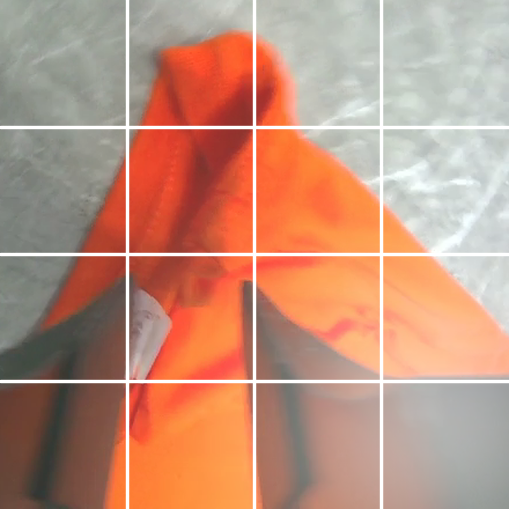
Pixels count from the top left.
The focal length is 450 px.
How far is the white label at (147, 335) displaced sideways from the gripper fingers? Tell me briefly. Close to 1.6 centimeters to the left.
